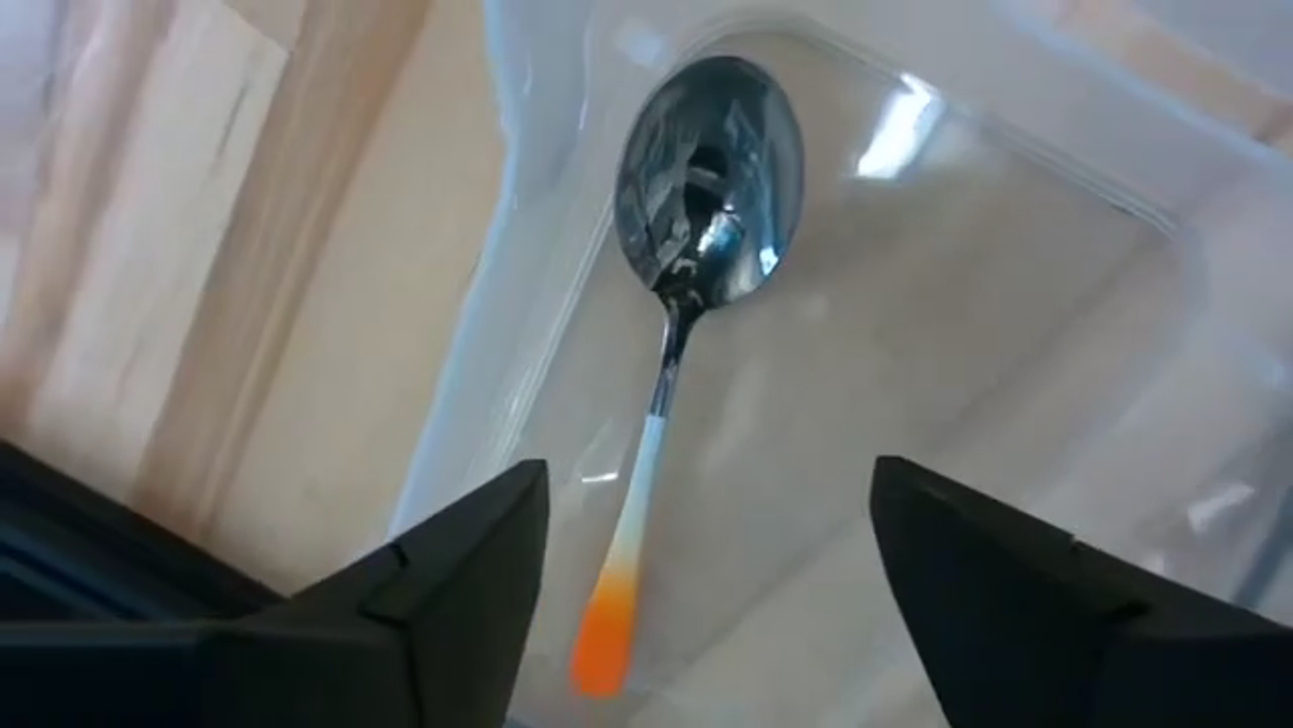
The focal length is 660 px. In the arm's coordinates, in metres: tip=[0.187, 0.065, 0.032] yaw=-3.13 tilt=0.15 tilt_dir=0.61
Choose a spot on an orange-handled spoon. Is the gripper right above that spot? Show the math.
Orange-handled spoon: pixel (677, 332)
Where the gripper would land: (722, 365)
Gap right in the picture ≈ -0.009 m
Gap up in the picture ≈ 0.014 m
Picture right, in the arm's axes = (cos(yaw), sin(yaw)) = (cos(-3.13), sin(-3.13)) = (-1.000, -0.012)
Picture up, in the arm's axes = (-sin(yaw), cos(yaw)) = (0.012, -1.000)
Move = gap right × picture right + gap up × picture up = -0.009 × (-1.000, -0.012) + 0.014 × (0.012, -1.000) = (0.009, -0.014) m
New position = tip + move = (0.187, 0.065) + (0.009, -0.014) = (0.196, 0.051) m
Distance to move = √(0.009² + (-0.014)²) = 0.017 m
Lined up (within 0.02 m)? 0.017 < 0.02, so yes
